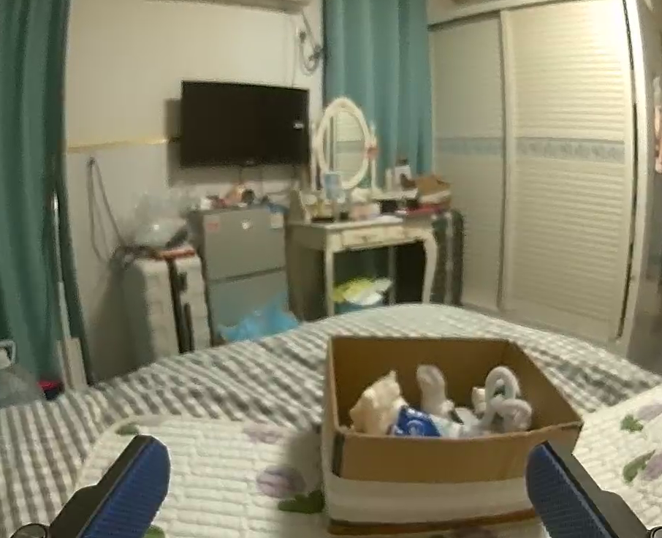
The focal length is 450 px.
### I need to know if the spot at pixel [230, 368] is closer than 40 inches to the camera. Answer yes or no.
yes

### Using depth, how far is the spot at pixel [370, 381] from the spot at pixel [379, 71]? (Unit: inches) A rough figure will do.
approx. 99 inches

### Which one is closer up, the spot at pixel [146, 470] or the spot at pixel [564, 56]?
the spot at pixel [146, 470]

### What distance separates the spot at pixel [345, 17] from the spot at pixel [564, 56]? (Unit: inches) A rough figure will do.
approx. 50 inches

### I need to know if the spot at pixel [379, 71] is closer than 61 inches to the camera. Answer yes or no.
no

